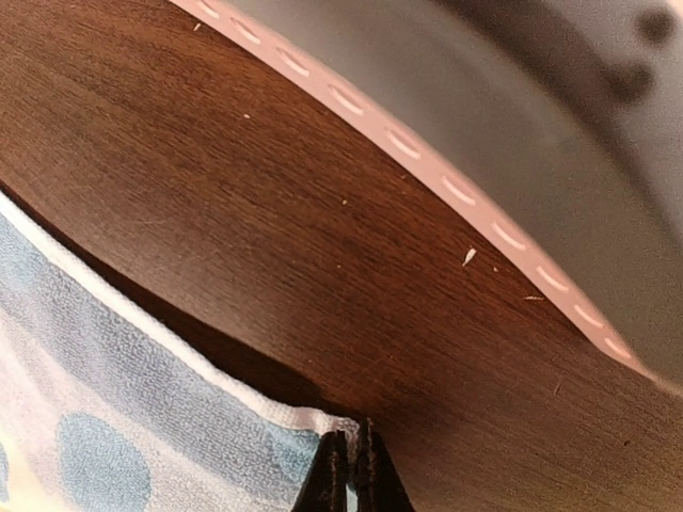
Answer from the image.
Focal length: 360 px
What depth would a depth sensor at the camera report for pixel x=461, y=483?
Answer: 9.7 cm.
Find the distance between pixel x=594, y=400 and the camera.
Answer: 9.5 cm.
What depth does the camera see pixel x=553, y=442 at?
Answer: 9.6 cm.
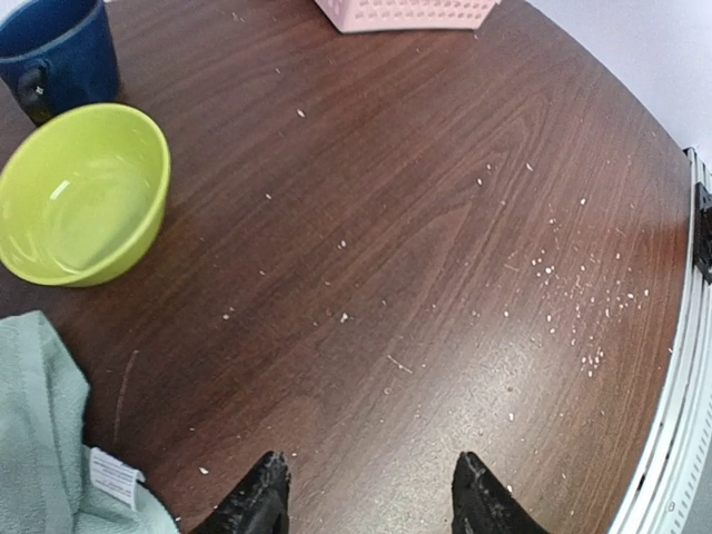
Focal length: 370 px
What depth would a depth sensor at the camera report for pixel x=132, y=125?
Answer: 17.8 cm.
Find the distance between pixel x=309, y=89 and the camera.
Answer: 27.5 cm.
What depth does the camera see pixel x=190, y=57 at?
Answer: 25.9 cm.
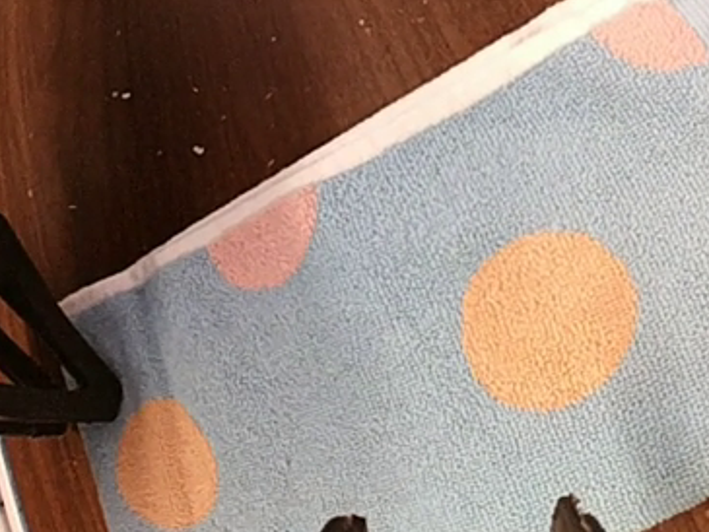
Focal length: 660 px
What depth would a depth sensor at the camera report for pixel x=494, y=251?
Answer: 16.7 cm.
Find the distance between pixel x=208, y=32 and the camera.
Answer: 23.6 cm.
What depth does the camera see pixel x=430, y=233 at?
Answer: 17.4 cm.
